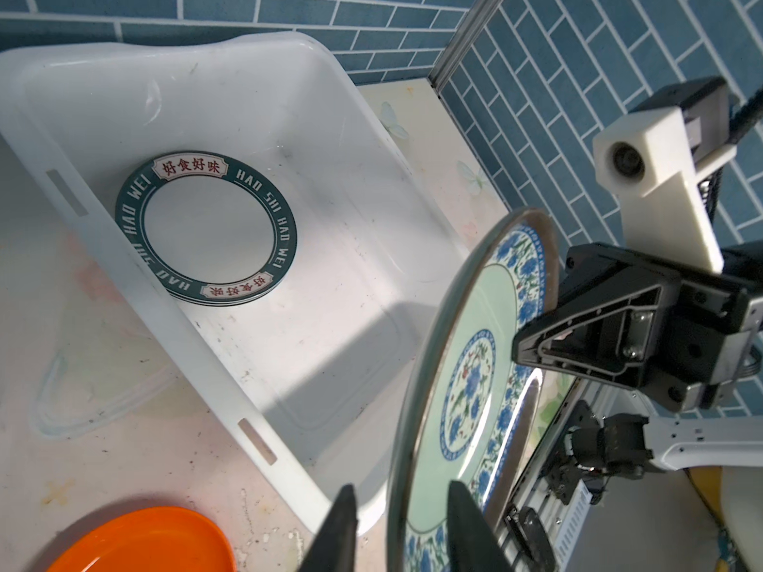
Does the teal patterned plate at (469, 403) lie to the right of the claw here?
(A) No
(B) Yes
B
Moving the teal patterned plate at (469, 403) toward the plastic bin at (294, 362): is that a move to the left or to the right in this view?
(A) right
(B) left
B
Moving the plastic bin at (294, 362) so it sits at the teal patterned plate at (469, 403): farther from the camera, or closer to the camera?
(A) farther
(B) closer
B
